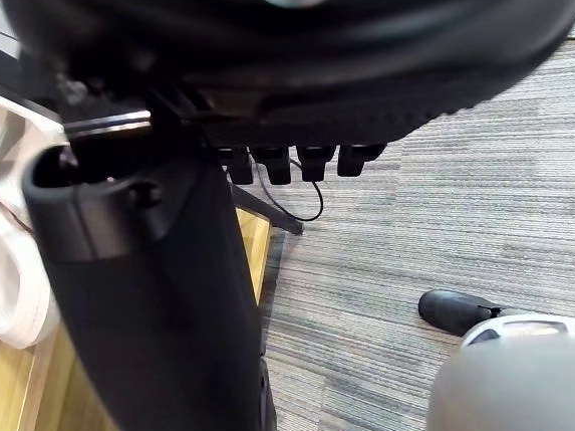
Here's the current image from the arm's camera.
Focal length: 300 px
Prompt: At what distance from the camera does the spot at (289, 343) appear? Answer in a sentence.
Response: Its depth is about 61.6cm.

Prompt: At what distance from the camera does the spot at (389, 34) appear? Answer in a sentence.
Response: Its depth is about 4.5cm.

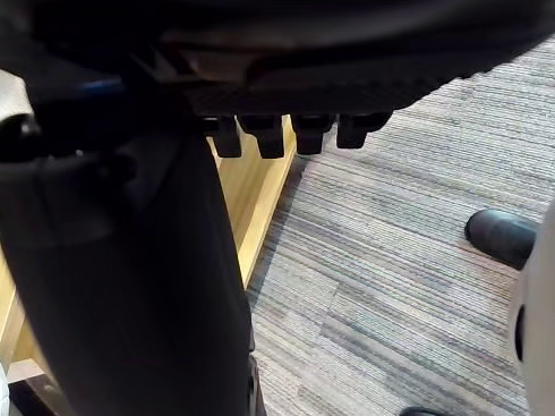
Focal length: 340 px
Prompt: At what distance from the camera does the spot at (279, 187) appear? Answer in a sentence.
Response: Its depth is about 57.2cm.

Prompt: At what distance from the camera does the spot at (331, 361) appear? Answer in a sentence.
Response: Its depth is about 59.2cm.

